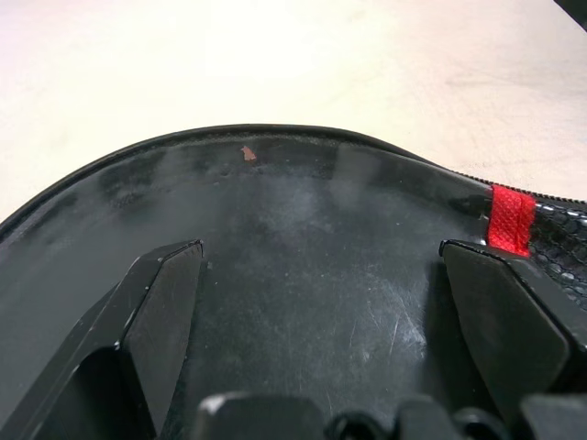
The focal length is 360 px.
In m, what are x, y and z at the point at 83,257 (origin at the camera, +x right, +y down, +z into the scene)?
(-0.068, 0.011, 0.116)

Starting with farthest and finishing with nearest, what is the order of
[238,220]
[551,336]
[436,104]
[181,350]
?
[436,104]
[238,220]
[181,350]
[551,336]

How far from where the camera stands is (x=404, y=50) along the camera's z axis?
0.20m

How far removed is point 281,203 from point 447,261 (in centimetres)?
5.5

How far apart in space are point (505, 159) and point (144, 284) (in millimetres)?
139

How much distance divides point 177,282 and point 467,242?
0.07m

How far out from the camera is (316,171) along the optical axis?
13.0 centimetres

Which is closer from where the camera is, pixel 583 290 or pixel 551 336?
pixel 551 336

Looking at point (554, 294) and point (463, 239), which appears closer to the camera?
point (554, 294)

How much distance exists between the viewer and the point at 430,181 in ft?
0.38

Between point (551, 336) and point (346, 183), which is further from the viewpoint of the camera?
point (346, 183)

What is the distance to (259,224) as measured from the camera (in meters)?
0.12

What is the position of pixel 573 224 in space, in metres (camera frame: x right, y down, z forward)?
(0.075, 0.000, 0.095)

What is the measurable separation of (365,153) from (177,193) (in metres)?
0.07

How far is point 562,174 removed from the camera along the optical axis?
13.4 cm

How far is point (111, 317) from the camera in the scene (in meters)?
0.06

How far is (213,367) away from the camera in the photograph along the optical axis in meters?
0.09

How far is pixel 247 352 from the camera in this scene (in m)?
0.09

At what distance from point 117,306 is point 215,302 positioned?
4.0cm

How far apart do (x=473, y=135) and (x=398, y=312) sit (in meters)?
0.10

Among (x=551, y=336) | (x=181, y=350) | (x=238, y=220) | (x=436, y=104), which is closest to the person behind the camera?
(x=551, y=336)

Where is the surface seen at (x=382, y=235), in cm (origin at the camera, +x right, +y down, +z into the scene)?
(2.8, 0.4, 11.2)

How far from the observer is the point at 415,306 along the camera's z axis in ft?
0.32
